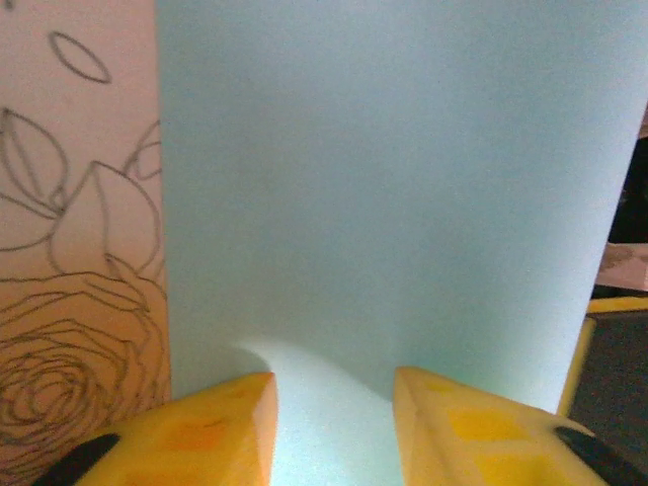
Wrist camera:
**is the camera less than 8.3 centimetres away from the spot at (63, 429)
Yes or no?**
Yes.

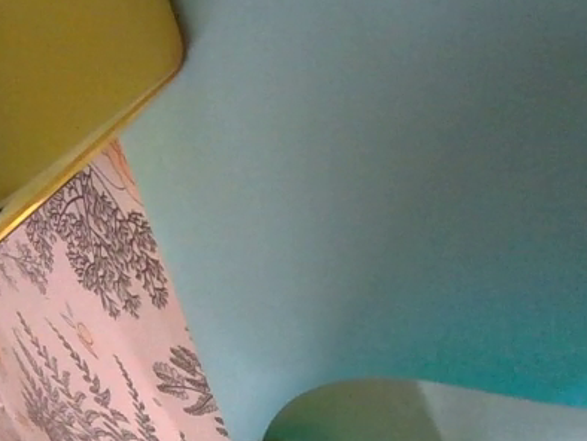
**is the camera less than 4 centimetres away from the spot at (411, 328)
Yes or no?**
No.

